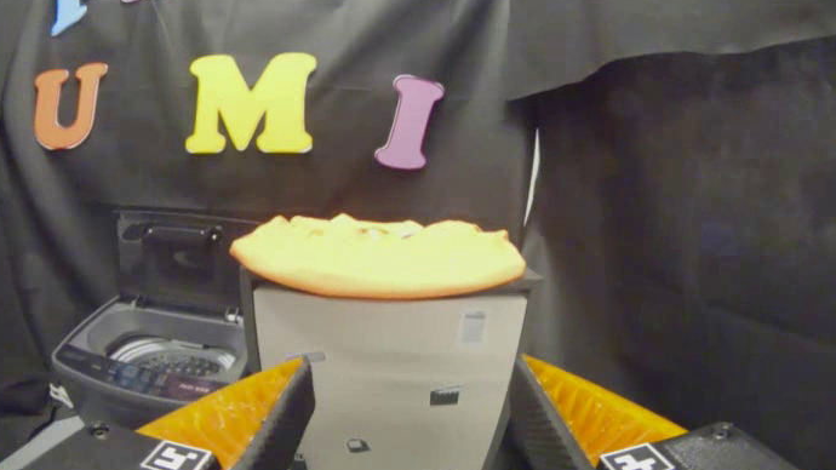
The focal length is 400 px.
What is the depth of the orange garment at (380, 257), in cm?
50.8
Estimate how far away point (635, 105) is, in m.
0.66
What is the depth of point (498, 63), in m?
1.05
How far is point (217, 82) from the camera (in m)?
0.90
